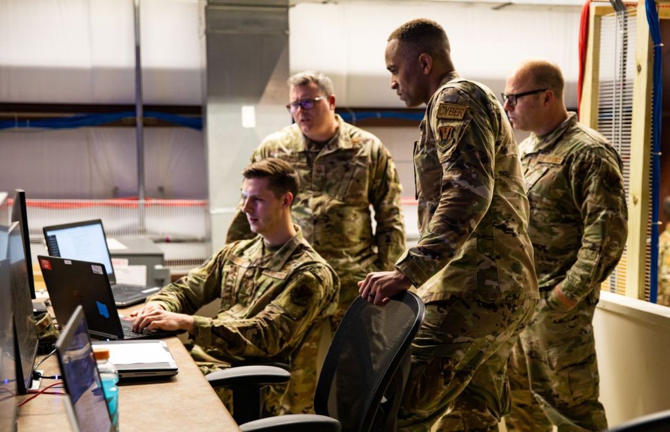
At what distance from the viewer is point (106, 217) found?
5.77 metres

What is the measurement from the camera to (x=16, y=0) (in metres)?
5.45

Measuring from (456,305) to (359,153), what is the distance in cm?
147

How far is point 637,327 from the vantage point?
2994 mm

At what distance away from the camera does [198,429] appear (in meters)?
1.50

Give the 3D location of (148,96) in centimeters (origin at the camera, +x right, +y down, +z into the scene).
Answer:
(-139, -89, 586)

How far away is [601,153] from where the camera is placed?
2725 mm

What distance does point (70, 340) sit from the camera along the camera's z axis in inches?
42.5

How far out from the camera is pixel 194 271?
2.77m

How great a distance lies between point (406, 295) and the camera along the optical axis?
1739mm

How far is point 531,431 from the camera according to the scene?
2.97m

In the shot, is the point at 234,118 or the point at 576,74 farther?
the point at 576,74

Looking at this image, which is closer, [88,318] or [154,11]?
[88,318]

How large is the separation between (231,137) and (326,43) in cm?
135

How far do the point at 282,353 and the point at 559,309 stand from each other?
0.99m

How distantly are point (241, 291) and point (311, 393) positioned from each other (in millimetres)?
665

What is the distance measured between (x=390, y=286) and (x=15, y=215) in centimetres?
112

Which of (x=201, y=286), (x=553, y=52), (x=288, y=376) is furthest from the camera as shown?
(x=553, y=52)

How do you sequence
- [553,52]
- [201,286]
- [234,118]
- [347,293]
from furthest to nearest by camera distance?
[553,52], [234,118], [347,293], [201,286]

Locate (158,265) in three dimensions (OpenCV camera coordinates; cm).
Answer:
(-79, 22, 354)

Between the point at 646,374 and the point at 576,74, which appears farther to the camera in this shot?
the point at 576,74

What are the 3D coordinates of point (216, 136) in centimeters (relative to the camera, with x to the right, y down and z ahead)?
(-79, -53, 524)

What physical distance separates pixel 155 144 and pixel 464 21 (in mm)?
2658
